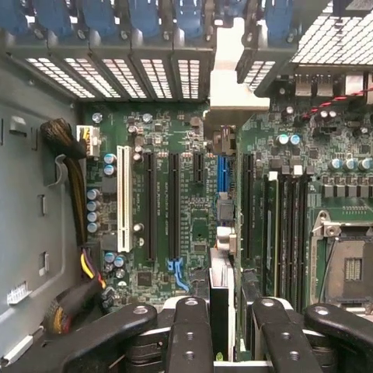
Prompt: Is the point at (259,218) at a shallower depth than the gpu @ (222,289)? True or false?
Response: False

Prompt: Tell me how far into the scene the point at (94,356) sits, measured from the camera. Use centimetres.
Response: About 8.3 centimetres

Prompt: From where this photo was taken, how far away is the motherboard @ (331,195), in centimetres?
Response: About 25.0 centimetres

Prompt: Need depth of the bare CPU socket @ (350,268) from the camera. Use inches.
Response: About 10.2 inches

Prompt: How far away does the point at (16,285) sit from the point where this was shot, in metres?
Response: About 0.177 metres

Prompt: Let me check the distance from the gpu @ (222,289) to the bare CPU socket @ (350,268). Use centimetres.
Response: About 18.2 centimetres

